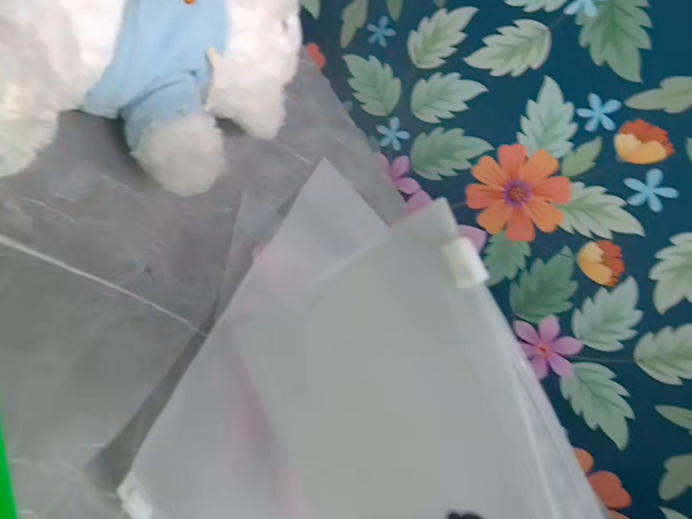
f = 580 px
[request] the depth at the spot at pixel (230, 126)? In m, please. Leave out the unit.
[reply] 0.431
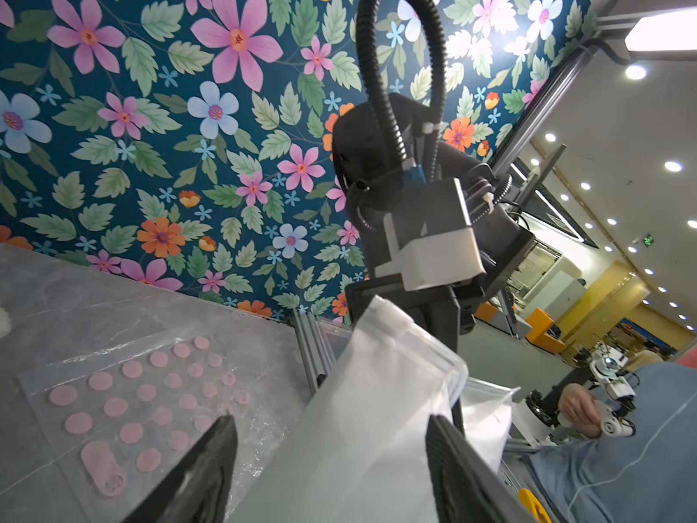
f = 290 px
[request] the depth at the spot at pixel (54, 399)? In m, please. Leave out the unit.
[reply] 0.347
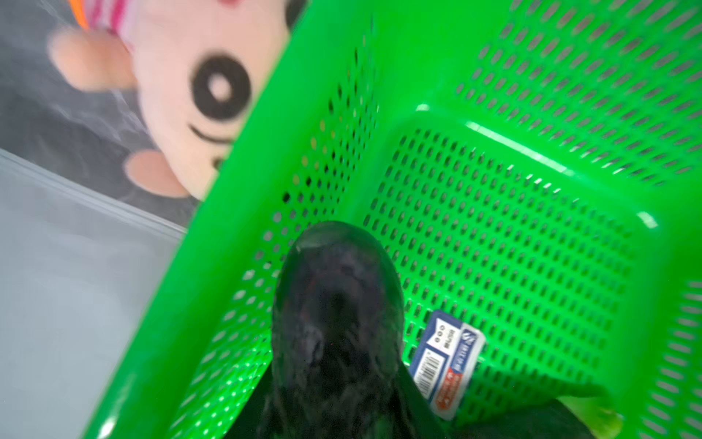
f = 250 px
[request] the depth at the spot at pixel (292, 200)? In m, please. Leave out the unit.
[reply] 0.092
